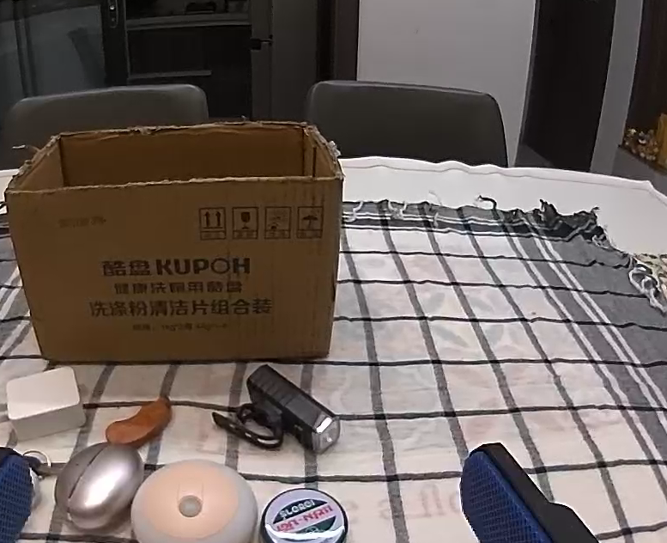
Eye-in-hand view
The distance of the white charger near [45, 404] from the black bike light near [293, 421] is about 171 mm.
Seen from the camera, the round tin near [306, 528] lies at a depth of 265 mm.
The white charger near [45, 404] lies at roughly 315 mm from the camera.
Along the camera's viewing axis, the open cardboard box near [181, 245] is 342 mm out.
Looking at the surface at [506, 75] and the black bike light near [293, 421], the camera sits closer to the black bike light near [293, 421].
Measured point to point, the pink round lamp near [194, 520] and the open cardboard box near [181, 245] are 178 mm apart.
